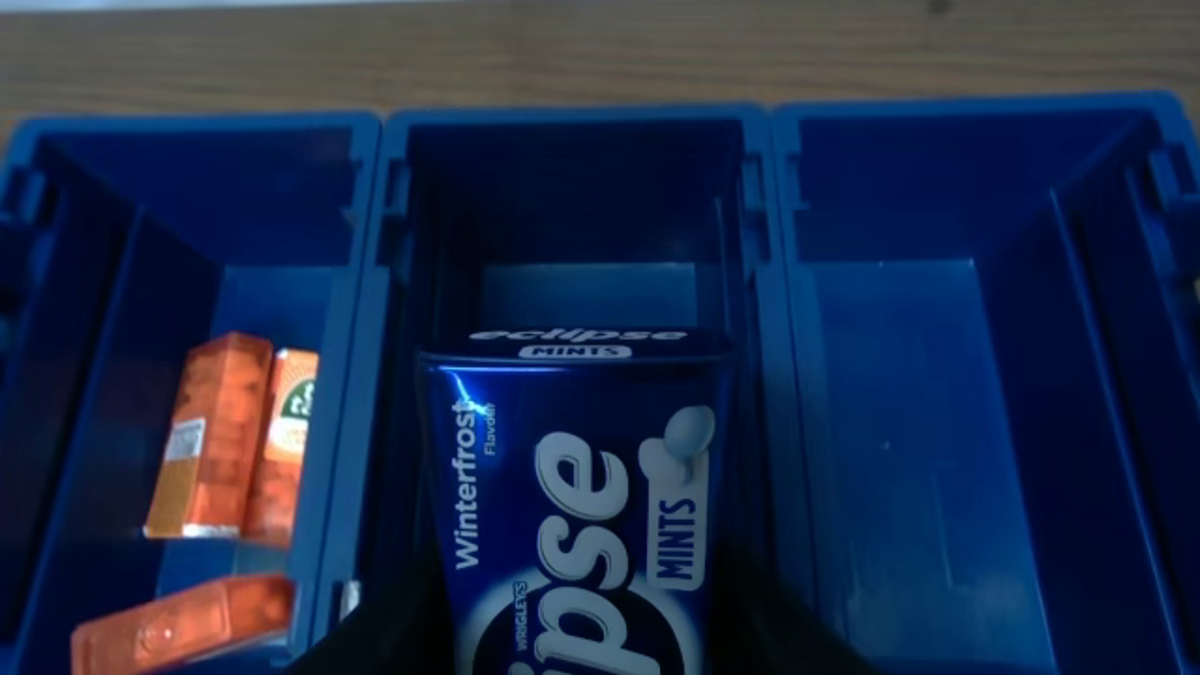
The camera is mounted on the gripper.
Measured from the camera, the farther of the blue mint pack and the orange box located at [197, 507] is the orange box.
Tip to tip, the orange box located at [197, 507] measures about 63 mm.
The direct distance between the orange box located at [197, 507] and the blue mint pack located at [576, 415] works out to 162 mm.
